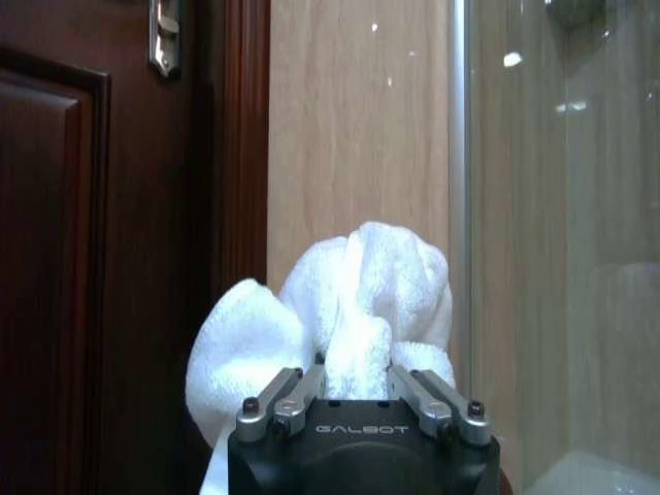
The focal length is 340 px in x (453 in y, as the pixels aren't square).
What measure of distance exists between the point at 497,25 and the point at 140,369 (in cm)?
92.2

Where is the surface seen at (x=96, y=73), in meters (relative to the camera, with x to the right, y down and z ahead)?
(-0.344, -0.191, 0.479)

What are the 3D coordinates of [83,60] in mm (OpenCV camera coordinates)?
(-357, -201, 471)

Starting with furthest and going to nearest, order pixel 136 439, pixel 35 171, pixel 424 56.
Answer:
pixel 424 56, pixel 136 439, pixel 35 171

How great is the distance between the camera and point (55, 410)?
0.45m

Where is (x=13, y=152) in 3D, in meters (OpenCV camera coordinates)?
(-0.410, -0.094, 0.426)

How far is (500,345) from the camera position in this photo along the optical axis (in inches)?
29.55

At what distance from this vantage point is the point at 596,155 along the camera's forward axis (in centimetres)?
63.4

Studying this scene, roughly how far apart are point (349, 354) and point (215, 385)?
3.18 inches

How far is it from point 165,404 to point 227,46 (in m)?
0.42

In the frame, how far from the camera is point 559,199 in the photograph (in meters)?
0.67

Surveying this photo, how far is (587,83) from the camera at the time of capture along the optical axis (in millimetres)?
650

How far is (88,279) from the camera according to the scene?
47.0cm

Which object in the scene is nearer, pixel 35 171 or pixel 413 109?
pixel 35 171

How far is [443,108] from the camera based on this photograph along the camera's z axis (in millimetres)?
831

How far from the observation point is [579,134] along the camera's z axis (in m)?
0.66

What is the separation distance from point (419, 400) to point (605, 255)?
67.3 cm

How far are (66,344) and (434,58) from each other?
2.748ft

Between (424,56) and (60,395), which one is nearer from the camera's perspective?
(60,395)

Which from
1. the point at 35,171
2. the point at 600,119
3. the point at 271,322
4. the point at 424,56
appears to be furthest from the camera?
the point at 424,56

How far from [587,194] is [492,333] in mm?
285

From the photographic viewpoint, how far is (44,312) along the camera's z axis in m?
0.44

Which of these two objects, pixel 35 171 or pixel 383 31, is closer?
pixel 35 171
